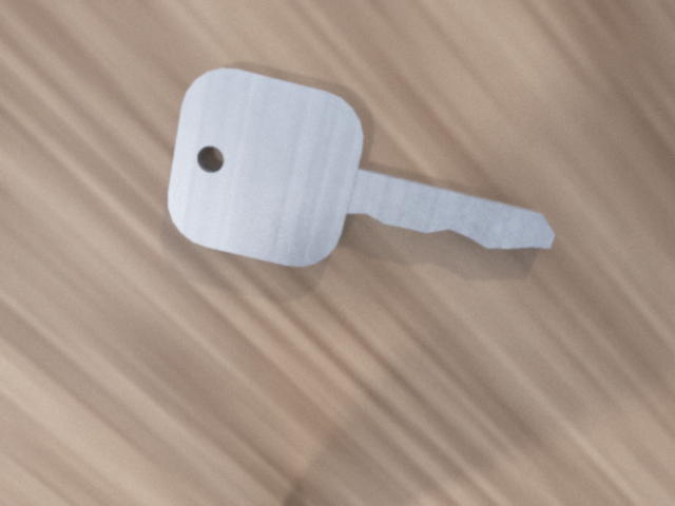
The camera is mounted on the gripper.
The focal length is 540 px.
From where the picture was taken, the key located at (306, 177) is about 8.0 cm away.
From the lens, the spot at (199, 19) is about 7.8 cm away.
From where the picture was taken, the spot at (161, 182) is about 8.5 cm away.
The camera is separated from the spot at (245, 84) by 7.7 cm.
The camera sees the spot at (371, 71) at a depth of 8.0 cm.
In this image, the depth of the spot at (366, 186) is roughly 8.1 cm.
As the crow flies, the spot at (371, 71) to the key located at (306, 177) is 1.8 cm.
